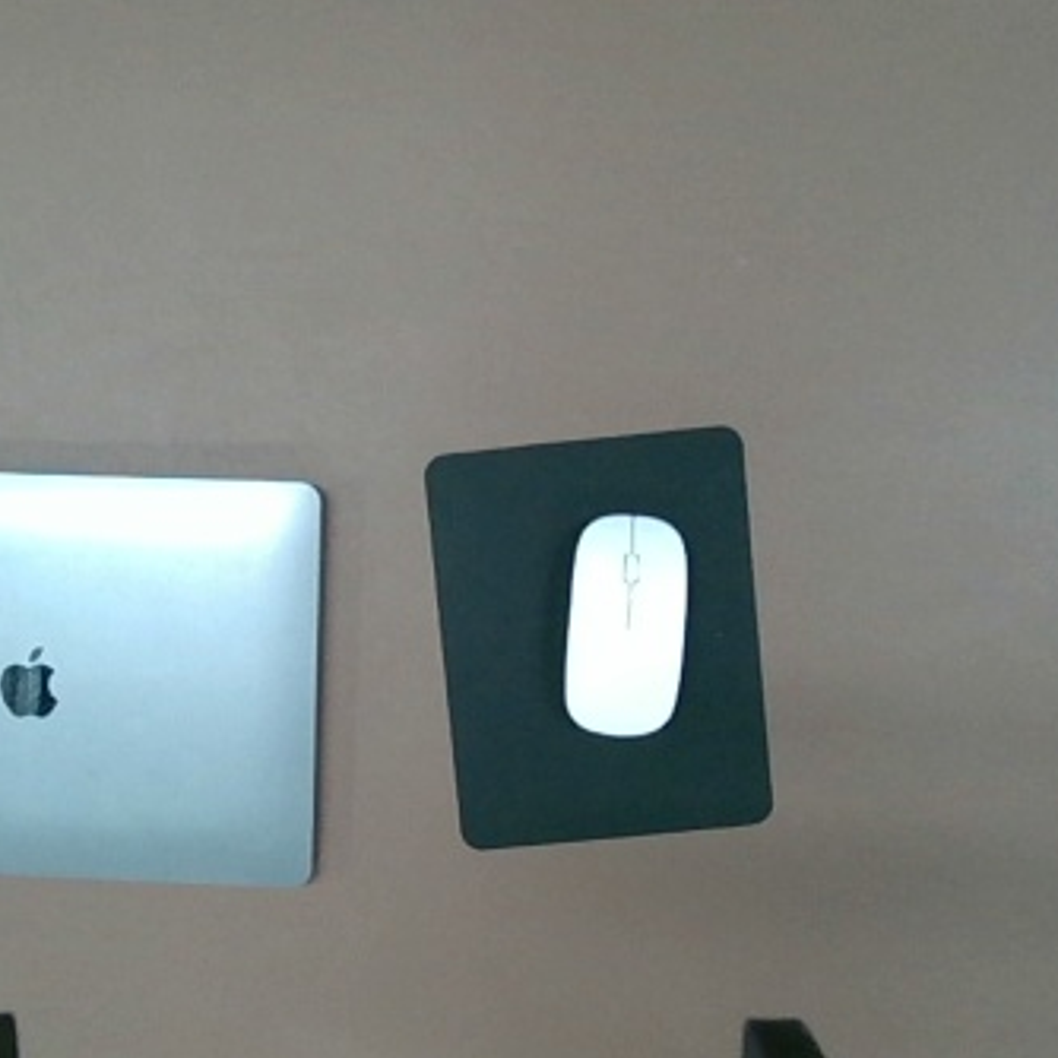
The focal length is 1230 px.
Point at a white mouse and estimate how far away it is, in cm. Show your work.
Location: (625, 612)
Opposite edges: (619, 737), (633, 515)
Span in the image = √((633 - 619)² + (737 - 515)²) = 222 px
True span ≈ 11.2 cm
Distance from the camera = focal length · true span / span in the image = 1230 · 11.2 / 222 = 62.1 cm
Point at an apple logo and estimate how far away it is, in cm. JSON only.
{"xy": [26, 682], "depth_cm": 64.0}
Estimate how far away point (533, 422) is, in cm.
63.4
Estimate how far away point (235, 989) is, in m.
0.657
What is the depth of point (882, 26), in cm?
61.9
